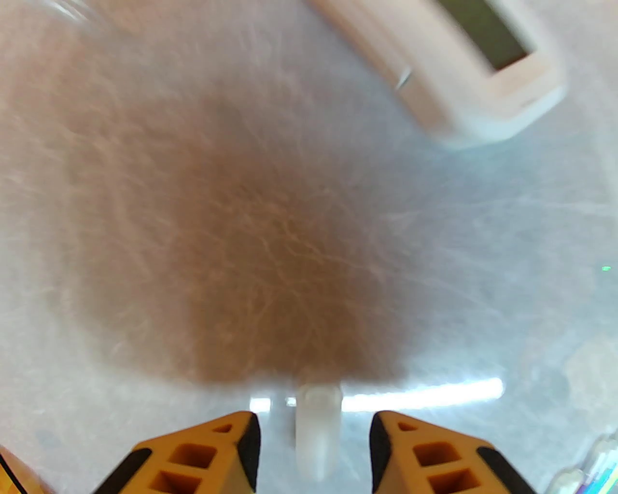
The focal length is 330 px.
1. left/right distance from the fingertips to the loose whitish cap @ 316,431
8 mm to the right
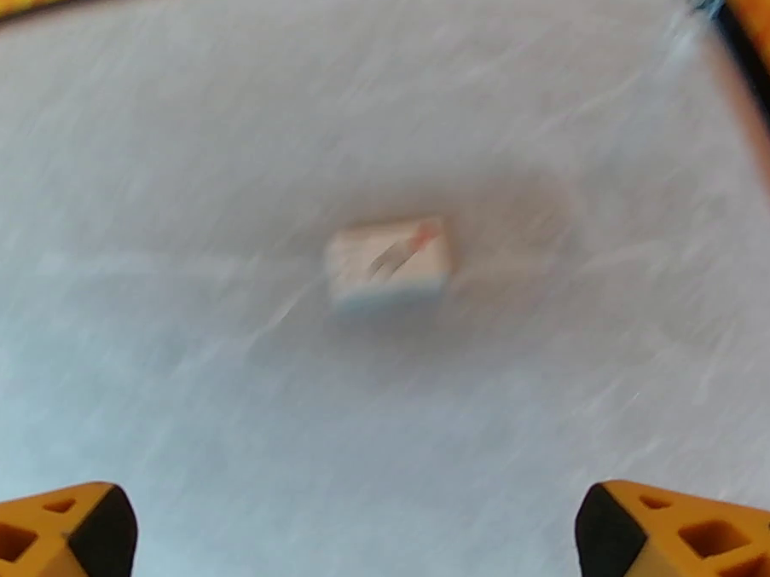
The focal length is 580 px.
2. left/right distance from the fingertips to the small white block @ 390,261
21 mm to the right
